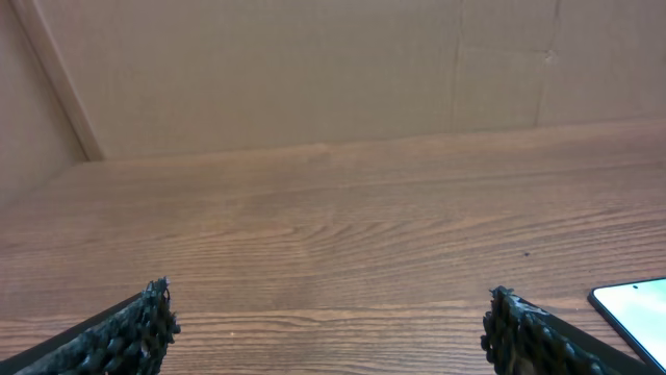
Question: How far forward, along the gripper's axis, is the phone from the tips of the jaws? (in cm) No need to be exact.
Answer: 13 cm.

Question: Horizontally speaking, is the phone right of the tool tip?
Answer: Yes.

